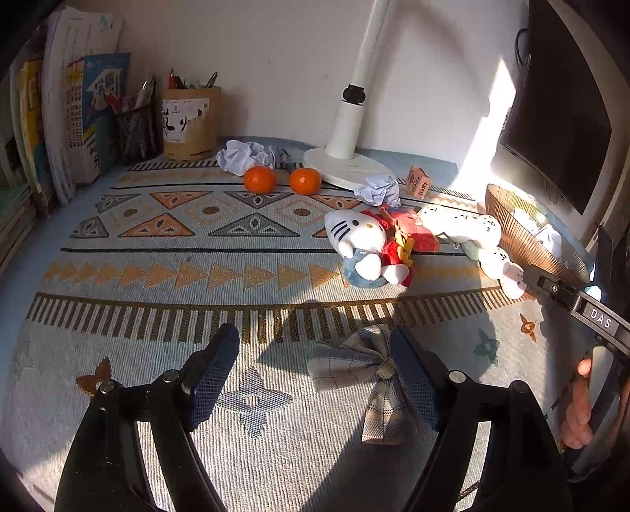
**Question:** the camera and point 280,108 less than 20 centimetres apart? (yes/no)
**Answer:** No.

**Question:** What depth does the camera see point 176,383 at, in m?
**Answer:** 0.065 metres.

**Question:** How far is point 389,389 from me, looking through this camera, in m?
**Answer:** 0.121 metres.

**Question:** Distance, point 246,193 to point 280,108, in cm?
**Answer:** 22.1 centimetres.

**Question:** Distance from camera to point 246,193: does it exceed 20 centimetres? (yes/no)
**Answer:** Yes.

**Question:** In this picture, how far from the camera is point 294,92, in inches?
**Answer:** 14.0 inches.

